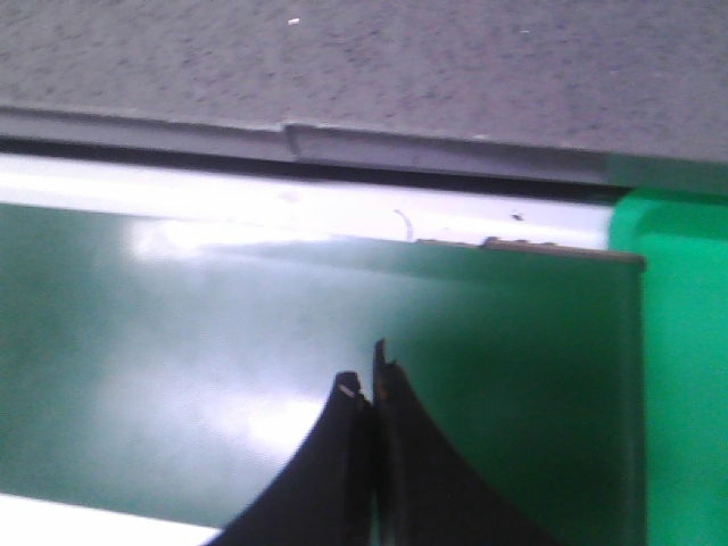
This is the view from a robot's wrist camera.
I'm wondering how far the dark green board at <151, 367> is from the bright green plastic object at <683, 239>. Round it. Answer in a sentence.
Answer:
Taking depth into account, the bright green plastic object at <683, 239> and the dark green board at <151, 367> are 0.31 m apart.
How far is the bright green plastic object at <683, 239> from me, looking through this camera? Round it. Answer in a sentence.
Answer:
The z-distance from the camera to the bright green plastic object at <683, 239> is 0.34 m.
